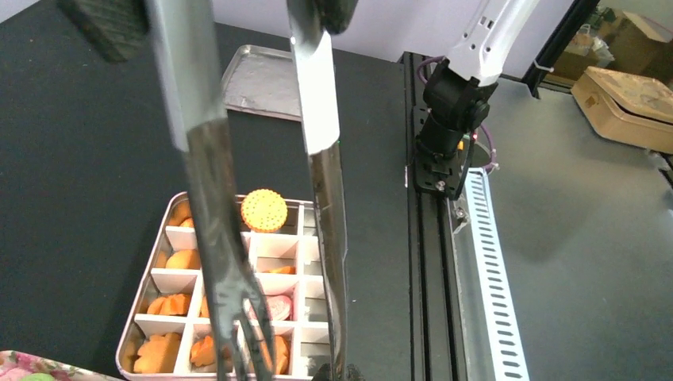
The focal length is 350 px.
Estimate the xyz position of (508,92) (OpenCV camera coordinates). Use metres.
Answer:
(0.362, -0.216, 0.736)

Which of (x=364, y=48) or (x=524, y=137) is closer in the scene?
(x=524, y=137)

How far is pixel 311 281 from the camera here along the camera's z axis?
1.132ft

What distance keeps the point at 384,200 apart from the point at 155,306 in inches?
11.99

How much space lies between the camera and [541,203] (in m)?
0.536

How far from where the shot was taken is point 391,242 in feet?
1.456

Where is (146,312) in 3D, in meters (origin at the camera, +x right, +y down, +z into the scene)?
(-0.173, 0.107, 0.307)

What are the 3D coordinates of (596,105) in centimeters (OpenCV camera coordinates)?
(53.1, -18.0, 70.5)

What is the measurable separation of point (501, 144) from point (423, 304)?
36.0cm

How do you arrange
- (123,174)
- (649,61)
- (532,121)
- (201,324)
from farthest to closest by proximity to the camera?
(649,61) > (532,121) > (123,174) > (201,324)

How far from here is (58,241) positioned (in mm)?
365

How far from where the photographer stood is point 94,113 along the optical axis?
19.38 inches

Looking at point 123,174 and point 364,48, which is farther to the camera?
point 364,48

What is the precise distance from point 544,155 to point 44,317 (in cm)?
73.6

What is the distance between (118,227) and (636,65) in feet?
11.110

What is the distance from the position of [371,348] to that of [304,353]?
0.070 m

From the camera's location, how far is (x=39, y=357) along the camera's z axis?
288 millimetres

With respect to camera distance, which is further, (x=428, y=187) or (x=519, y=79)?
(x=519, y=79)

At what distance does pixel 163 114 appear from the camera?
1.689ft

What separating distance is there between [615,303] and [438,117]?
0.335m

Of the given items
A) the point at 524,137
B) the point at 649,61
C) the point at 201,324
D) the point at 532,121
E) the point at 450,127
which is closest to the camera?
the point at 201,324

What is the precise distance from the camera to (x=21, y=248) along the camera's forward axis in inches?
13.95

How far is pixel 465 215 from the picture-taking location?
489 millimetres
